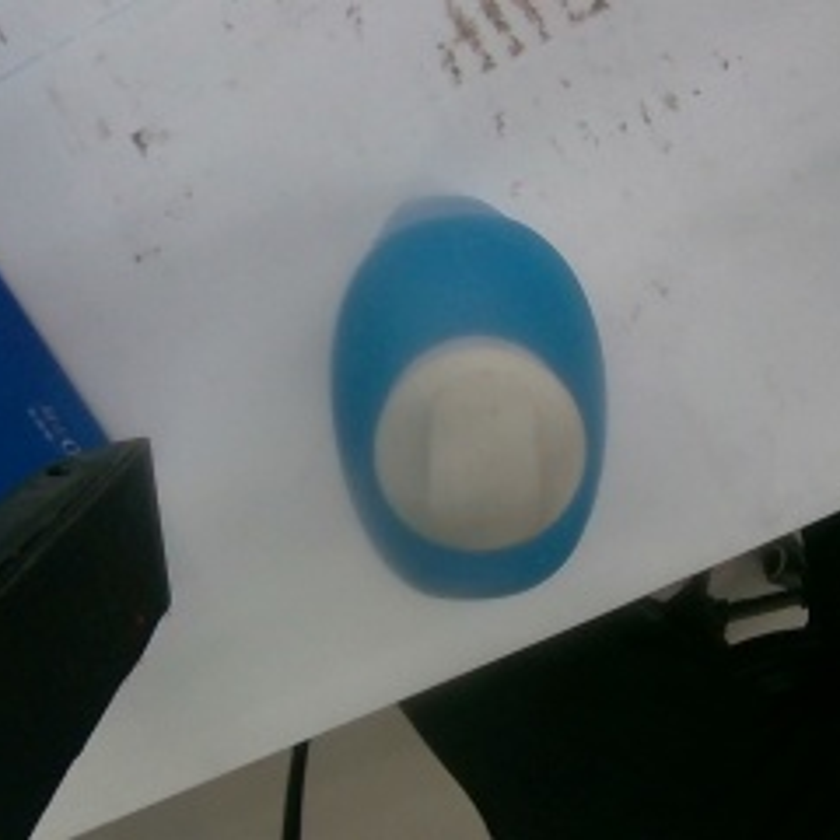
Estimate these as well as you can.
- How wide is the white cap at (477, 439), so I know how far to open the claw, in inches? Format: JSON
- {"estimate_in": 1.2}
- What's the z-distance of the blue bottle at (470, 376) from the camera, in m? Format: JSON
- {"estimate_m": 0.111}
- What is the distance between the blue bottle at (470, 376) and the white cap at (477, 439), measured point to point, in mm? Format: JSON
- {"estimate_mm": 10}
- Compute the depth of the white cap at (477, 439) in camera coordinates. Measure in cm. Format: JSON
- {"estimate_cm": 10.8}
